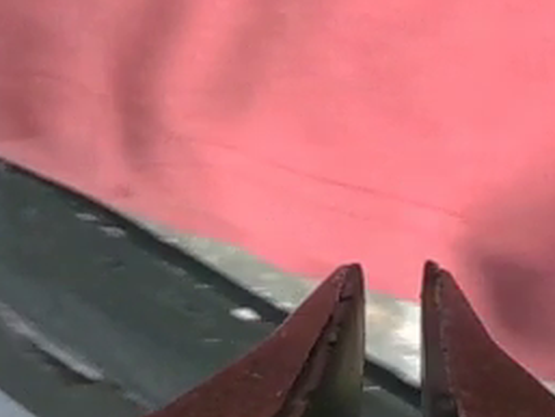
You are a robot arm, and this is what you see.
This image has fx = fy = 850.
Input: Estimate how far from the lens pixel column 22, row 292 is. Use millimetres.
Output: 312 mm.
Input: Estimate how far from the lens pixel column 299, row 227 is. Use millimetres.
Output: 199 mm.
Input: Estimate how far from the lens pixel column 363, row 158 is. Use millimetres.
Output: 178 mm.
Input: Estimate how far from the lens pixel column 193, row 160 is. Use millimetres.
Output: 212 mm.
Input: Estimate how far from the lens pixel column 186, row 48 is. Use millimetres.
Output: 192 mm.
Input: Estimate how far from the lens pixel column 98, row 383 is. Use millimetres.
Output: 303 mm.
